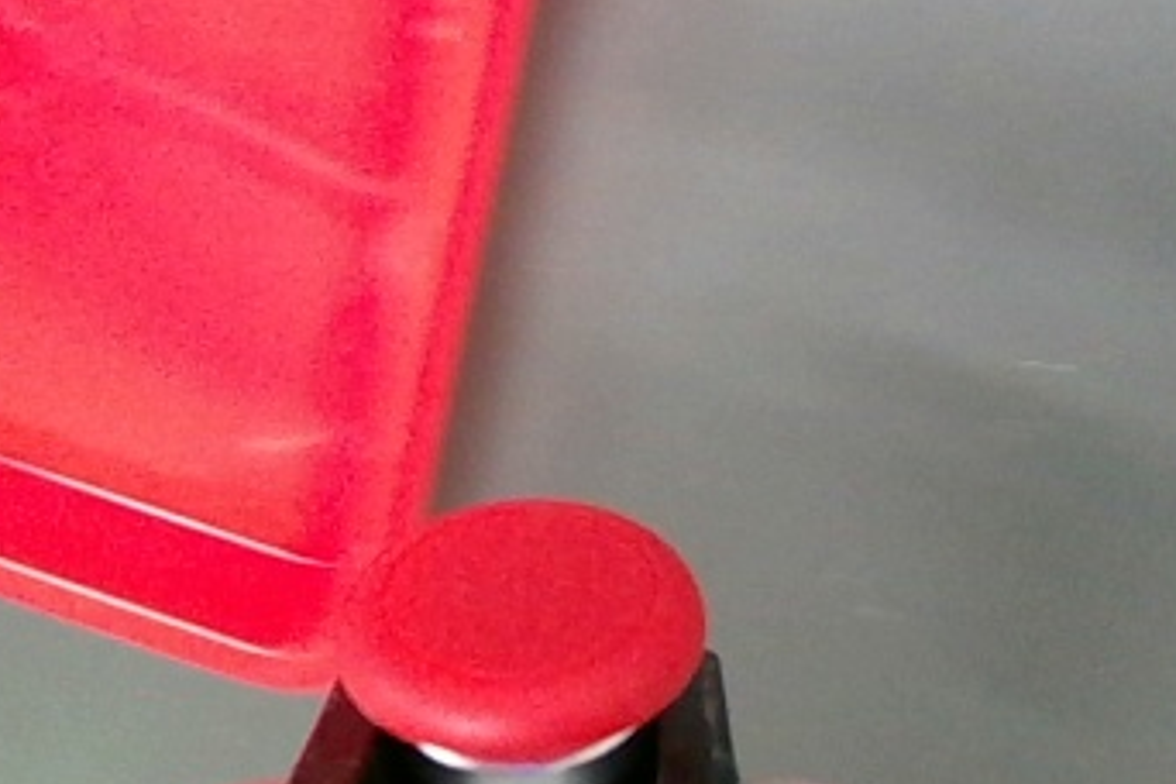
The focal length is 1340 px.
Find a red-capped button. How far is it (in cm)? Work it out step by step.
Location: (534, 627)
Endpoints: (345, 632), (703, 632)
Size in pixels = 703 - 345 = 358 px
Real size ~ 3.6 cm
Depth = focal length * real size / size in pixels = 1340 * 3.6 / 358 = 13.5 cm
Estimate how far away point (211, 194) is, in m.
0.35
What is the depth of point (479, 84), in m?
0.30
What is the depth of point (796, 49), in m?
0.30
